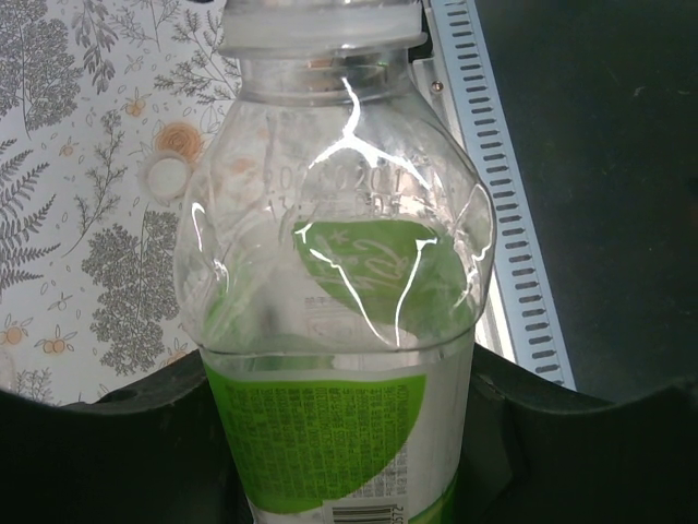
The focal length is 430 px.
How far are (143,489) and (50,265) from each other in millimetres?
349

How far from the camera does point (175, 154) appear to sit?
36.0cm

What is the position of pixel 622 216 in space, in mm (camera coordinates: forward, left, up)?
(353, -231, 39)

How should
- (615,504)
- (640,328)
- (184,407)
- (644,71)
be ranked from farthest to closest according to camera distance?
(644,71) > (640,328) > (184,407) > (615,504)

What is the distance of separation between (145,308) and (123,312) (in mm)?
17

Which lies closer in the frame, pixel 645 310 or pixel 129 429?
pixel 129 429

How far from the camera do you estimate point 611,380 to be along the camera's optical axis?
1.074 feet

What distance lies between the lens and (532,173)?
0.36 m

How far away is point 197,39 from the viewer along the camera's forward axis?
15.03 inches

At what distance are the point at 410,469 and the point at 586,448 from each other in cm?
3.9

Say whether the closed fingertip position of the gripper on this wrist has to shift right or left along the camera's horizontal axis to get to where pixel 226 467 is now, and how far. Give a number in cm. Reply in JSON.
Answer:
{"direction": "left", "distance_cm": 2.6}

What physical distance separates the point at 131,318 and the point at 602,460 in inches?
13.75

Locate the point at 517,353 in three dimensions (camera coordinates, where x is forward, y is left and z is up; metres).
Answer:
(0.330, -0.134, -0.070)

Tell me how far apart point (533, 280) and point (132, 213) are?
1.086 ft

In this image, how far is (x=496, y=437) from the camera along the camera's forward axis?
6.6 centimetres

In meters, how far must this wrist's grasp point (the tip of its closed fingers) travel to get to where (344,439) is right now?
0.08

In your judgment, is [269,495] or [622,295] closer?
[269,495]

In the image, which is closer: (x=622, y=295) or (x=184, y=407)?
(x=184, y=407)

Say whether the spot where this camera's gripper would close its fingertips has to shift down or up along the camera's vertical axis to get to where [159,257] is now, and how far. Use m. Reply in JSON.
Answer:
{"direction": "up", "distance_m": 0.023}

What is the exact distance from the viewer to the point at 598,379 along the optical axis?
32.7cm

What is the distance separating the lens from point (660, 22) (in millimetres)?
390

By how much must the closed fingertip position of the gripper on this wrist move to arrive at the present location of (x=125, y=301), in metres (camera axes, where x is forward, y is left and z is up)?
(0.186, 0.174, -0.012)

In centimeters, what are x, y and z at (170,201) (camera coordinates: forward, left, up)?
(35.2, 14.4, 5.1)

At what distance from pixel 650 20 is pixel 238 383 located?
1.639 feet

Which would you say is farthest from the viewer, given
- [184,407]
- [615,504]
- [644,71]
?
[644,71]

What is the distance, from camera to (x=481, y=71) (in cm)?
37.8

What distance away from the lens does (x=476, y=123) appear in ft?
1.22
